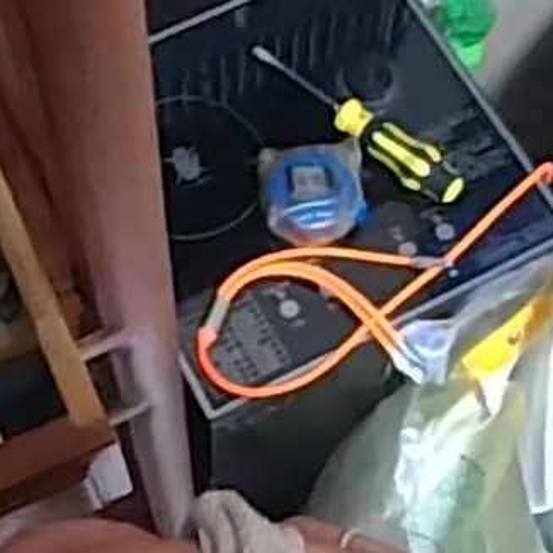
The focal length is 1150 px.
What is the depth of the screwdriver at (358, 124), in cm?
91.0
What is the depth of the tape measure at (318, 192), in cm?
87.6
